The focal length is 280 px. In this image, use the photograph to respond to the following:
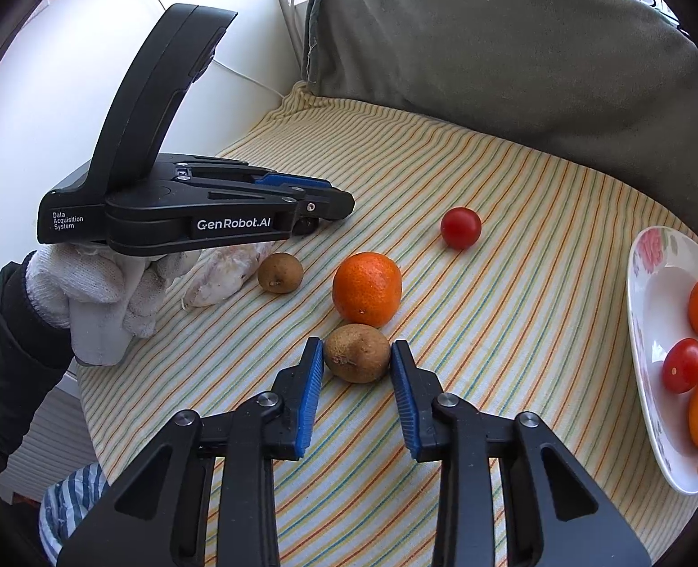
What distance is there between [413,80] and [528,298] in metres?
0.26

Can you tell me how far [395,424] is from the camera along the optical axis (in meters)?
0.11

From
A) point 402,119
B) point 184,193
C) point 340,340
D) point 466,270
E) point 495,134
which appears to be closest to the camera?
point 184,193

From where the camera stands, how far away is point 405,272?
158mm

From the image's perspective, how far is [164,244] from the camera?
0.08 metres

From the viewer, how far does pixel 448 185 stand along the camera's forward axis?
194 millimetres

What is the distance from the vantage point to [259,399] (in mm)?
78

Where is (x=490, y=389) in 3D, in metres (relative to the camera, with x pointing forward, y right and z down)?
(0.108, 0.064, 0.049)

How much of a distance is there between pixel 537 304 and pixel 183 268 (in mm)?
201

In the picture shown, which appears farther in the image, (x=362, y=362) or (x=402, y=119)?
(x=402, y=119)

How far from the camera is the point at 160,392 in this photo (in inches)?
5.40

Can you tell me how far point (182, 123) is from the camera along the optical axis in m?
0.27

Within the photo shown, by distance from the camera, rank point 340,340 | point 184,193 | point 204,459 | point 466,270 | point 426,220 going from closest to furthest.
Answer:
point 204,459, point 184,193, point 340,340, point 466,270, point 426,220

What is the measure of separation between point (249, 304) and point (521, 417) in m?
0.16

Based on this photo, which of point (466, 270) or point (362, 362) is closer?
point (362, 362)

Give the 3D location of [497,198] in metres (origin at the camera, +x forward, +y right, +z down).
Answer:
(0.176, 0.109, -0.063)

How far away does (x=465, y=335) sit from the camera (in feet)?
0.42

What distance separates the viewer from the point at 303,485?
9.8 cm

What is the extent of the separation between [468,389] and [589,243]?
0.14m

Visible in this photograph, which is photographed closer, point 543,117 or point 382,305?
point 382,305

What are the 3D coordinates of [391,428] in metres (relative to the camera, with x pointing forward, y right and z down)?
(0.108, 0.018, 0.063)

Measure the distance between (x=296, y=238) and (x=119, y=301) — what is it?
0.422 feet

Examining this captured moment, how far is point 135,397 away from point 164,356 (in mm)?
39
